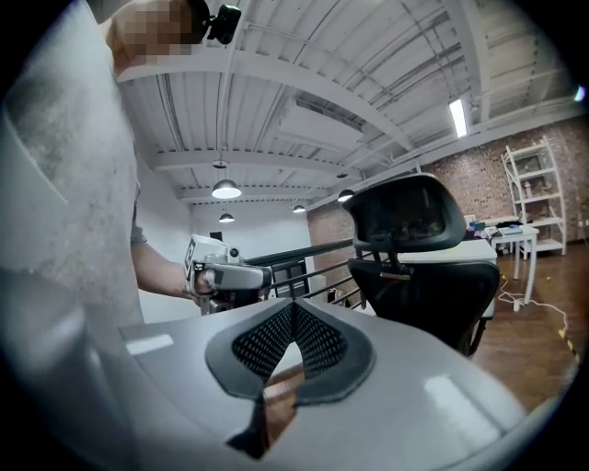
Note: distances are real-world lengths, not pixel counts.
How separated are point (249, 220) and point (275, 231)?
1.285m

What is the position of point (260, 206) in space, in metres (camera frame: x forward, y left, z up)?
(6.195, 1.567, 1.151)

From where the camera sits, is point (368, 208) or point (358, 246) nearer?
point (368, 208)

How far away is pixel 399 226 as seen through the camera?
32.2 centimetres

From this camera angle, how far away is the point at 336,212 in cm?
572.5

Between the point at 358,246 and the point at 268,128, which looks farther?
the point at 268,128

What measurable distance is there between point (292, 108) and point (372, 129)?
6.168 ft

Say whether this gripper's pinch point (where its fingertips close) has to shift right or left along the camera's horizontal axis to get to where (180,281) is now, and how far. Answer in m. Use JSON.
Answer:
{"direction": "left", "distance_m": 0.199}

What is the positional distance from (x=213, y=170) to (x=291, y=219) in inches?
169.39

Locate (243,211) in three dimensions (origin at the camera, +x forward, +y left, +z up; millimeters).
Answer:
(5842, 2265, 901)

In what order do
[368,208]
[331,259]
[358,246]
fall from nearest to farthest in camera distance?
[368,208], [358,246], [331,259]

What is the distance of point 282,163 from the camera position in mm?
2976

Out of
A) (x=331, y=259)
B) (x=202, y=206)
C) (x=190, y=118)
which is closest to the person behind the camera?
(x=190, y=118)

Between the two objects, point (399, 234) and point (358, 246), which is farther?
point (358, 246)

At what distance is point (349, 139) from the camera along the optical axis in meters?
2.201

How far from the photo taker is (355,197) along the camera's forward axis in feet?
1.279

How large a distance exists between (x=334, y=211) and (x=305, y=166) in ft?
9.935

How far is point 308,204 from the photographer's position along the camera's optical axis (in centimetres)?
672.2

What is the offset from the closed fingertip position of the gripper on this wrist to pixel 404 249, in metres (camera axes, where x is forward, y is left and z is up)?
(0.204, -0.294, 0.005)

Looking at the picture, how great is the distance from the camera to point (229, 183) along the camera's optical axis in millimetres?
2123

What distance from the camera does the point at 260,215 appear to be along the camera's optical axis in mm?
6174

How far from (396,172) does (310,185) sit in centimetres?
306.8

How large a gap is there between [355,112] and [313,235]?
19.946 feet

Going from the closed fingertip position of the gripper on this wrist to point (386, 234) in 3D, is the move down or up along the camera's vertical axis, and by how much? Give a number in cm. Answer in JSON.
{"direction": "up", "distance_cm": 4.7}

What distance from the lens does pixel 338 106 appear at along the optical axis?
5.576 ft

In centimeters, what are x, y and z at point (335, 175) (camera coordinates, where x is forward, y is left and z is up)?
(368.4, -113.0, 159.2)

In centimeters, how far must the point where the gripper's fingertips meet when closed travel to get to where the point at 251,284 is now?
6.9
